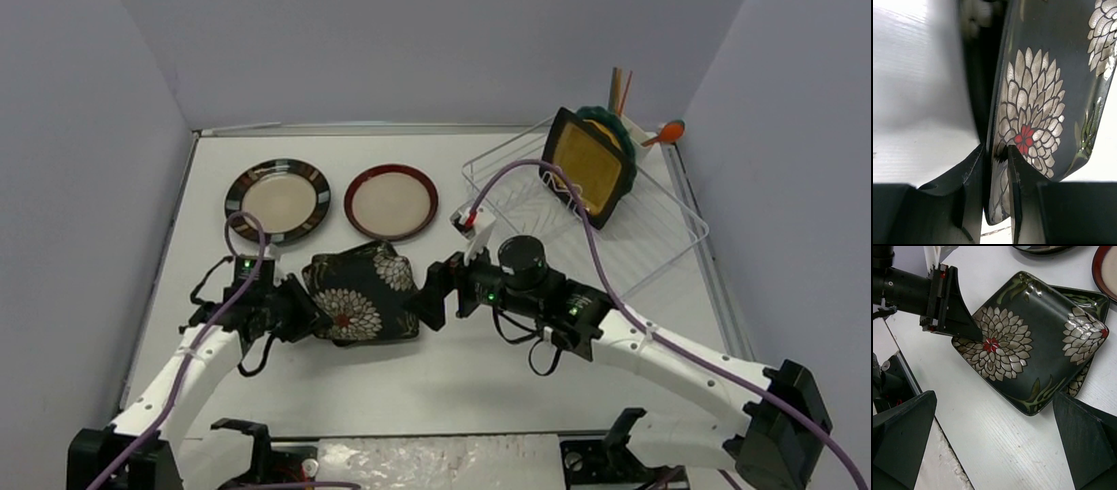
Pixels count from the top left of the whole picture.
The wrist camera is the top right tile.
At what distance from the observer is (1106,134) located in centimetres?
35.5

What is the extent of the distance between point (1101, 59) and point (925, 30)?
0.187m

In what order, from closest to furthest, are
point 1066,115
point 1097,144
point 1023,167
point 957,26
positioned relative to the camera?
point 1023,167, point 957,26, point 1066,115, point 1097,144

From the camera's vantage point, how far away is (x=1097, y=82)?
23.5cm

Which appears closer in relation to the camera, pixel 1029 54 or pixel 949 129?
pixel 1029 54

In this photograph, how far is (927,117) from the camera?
0.175m

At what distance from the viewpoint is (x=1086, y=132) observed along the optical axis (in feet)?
0.825

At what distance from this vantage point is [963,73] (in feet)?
0.572

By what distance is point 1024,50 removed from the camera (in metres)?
0.147

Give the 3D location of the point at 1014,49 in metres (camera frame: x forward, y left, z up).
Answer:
(0.139, -0.013, 0.051)

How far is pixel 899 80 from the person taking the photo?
0.152 m

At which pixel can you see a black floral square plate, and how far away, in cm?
(1048,102), 18.7 cm

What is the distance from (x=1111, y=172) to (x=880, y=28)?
1.660 ft

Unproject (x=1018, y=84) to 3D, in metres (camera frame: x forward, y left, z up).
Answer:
(0.148, -0.018, 0.028)

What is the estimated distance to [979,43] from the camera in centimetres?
15.7

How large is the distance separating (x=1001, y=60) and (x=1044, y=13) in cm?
6.1

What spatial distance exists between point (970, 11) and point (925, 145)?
118 millimetres
